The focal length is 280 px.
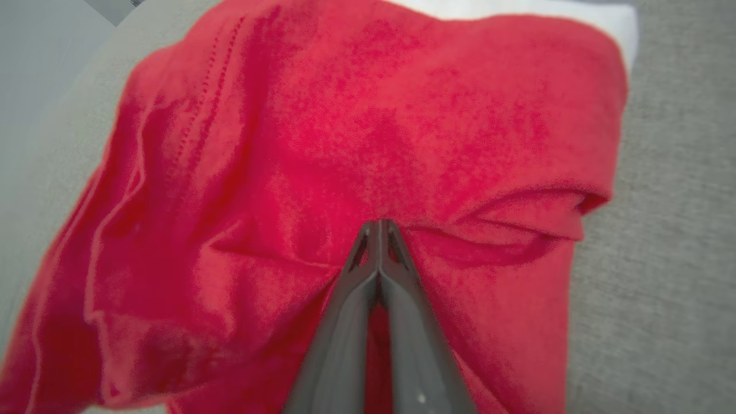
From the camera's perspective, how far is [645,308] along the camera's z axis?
0.088 m

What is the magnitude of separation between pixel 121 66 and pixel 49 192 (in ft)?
0.546

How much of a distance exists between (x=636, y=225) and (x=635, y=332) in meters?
0.037

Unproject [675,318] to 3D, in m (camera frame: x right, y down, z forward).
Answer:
(0.097, 0.036, 0.085)

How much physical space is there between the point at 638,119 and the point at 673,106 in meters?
0.015

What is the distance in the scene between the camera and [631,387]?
8.2 centimetres

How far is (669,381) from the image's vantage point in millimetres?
80

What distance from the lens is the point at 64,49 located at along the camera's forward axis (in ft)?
2.029

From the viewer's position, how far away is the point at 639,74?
121 millimetres

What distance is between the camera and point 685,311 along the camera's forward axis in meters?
0.085

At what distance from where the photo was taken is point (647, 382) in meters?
0.081

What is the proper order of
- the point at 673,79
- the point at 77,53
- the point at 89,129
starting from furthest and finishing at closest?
the point at 77,53, the point at 89,129, the point at 673,79

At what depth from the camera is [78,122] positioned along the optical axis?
313 millimetres

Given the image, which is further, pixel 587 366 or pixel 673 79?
pixel 673 79

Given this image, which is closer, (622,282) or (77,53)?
(622,282)

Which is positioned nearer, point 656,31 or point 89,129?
point 656,31

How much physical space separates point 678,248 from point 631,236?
1.4 cm

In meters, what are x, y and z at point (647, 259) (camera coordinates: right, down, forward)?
(0.095, 0.018, 0.093)

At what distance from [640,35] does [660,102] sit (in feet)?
0.146

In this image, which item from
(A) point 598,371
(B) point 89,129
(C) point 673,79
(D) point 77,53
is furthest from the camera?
(D) point 77,53

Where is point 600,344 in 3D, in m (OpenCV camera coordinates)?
(0.075, 0.045, 0.089)

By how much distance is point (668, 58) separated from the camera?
12.0cm

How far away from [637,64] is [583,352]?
12.9 cm
